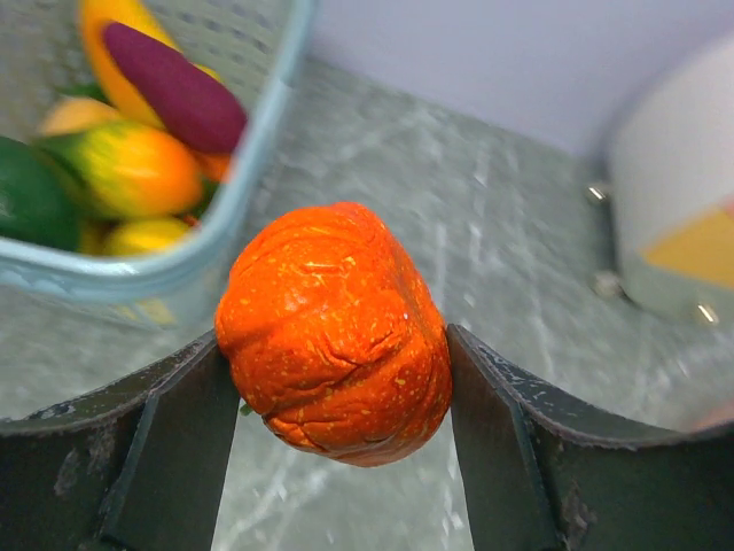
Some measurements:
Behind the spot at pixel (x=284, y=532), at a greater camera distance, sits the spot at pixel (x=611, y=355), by 5.3 inches.
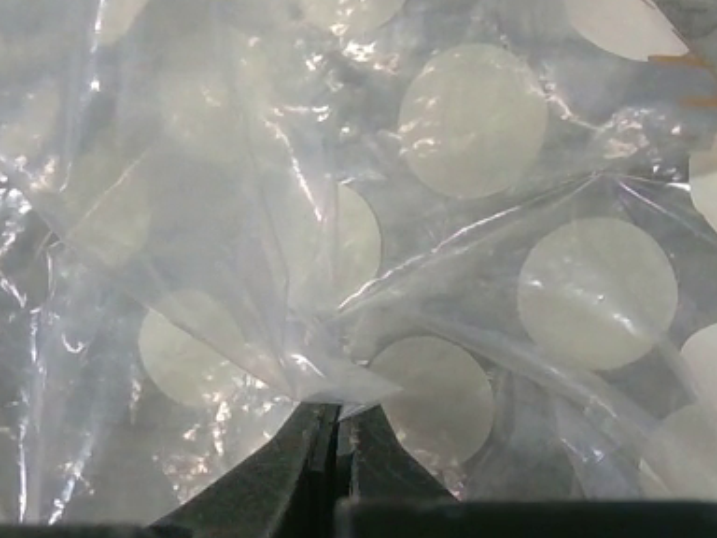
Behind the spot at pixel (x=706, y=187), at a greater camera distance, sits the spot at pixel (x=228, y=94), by 1.4 inches.
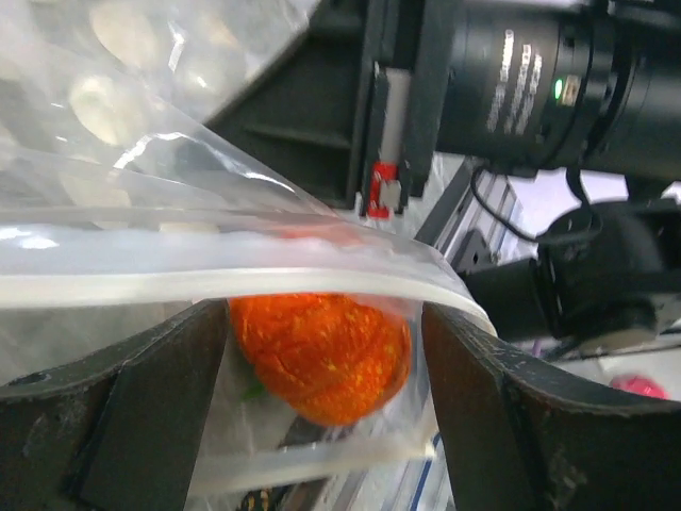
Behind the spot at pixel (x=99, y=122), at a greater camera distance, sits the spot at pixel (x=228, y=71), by 2.5 inches.
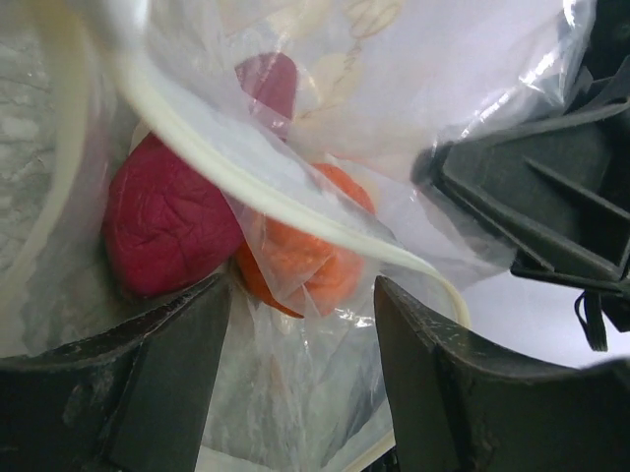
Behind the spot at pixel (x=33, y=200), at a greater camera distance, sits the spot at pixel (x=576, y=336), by 17.8 inches.
